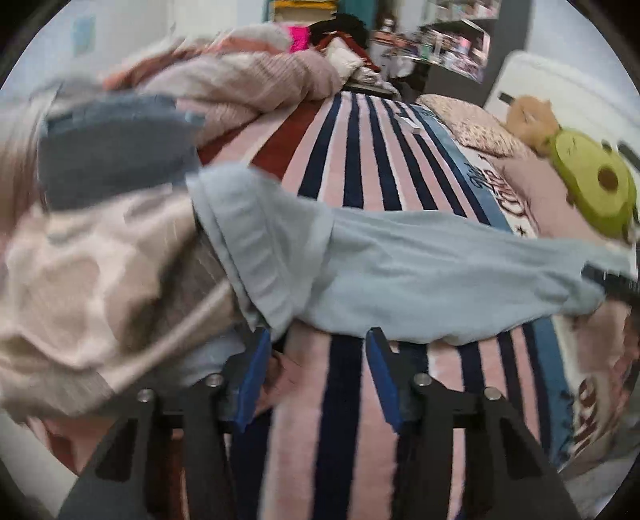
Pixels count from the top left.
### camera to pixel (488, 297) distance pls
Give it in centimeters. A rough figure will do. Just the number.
26

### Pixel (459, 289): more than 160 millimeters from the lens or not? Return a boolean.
True

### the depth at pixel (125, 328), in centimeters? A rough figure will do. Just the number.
9

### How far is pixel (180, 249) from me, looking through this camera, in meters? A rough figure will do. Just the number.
0.11

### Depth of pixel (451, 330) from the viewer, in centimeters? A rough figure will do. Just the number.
22

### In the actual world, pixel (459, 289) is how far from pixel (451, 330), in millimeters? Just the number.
61

